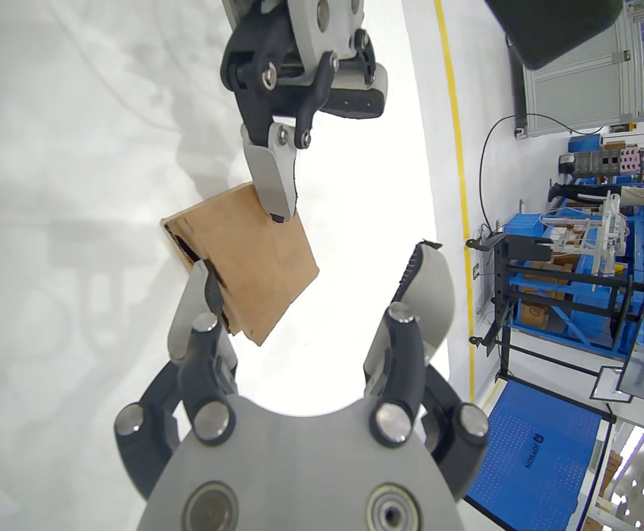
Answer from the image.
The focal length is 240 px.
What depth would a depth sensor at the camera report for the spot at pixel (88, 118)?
0.16 m

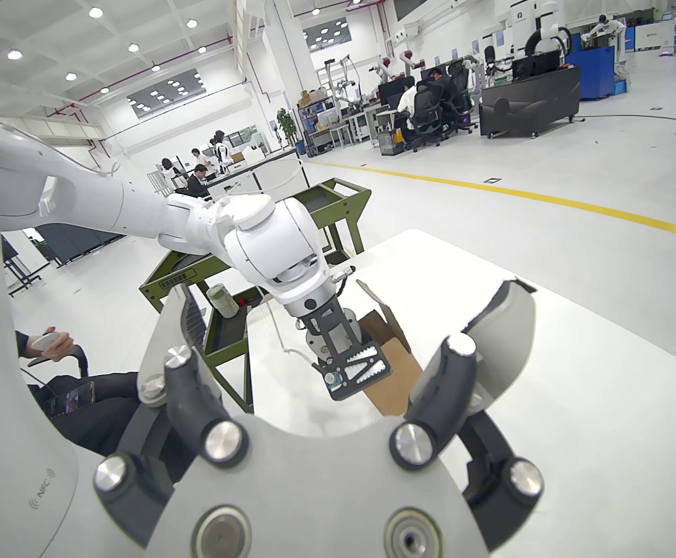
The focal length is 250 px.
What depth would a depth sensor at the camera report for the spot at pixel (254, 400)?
0.51 m

